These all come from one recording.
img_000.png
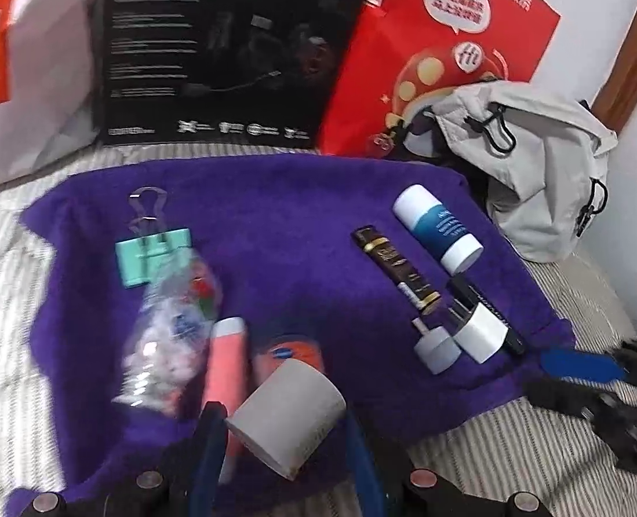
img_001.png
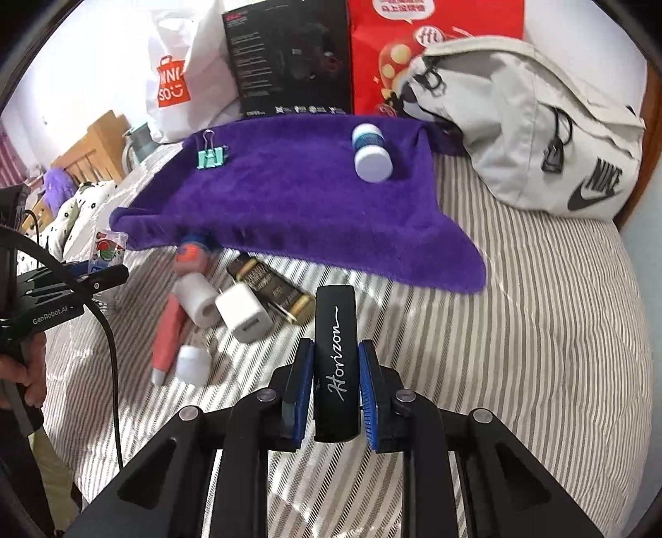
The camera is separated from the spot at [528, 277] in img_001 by 7.0 in.
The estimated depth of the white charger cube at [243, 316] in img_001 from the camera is 5.9 in.
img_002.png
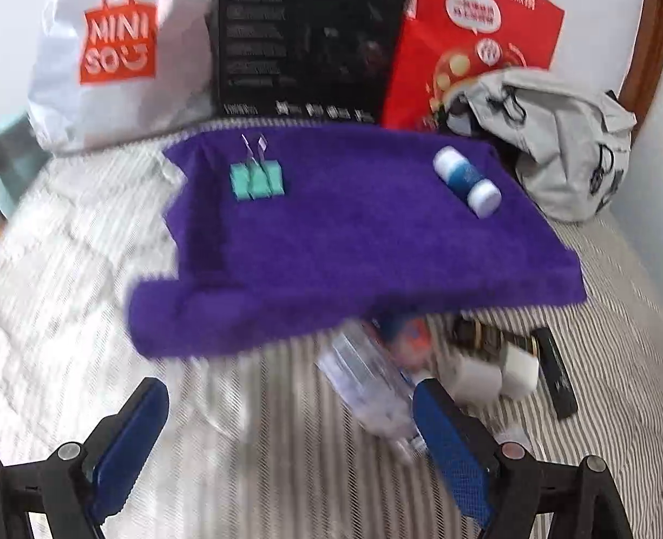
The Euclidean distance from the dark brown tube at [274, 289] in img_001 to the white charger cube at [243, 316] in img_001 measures 1.4 in.
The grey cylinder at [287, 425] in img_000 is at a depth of 3.9 in.
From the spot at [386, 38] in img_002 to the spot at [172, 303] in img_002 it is 14.6 in.
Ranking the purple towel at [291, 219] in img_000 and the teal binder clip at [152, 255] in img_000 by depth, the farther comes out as the purple towel.
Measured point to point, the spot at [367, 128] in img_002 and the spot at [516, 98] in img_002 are 7.2 in apart.
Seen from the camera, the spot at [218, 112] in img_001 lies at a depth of 14.1 in.
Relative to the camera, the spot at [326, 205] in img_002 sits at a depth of 11.2 in.
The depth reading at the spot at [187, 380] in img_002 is 6.7 in.
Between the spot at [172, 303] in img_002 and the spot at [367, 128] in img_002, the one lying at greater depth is the spot at [367, 128] in img_002.
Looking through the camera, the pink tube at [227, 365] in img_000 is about 6.1 in away.
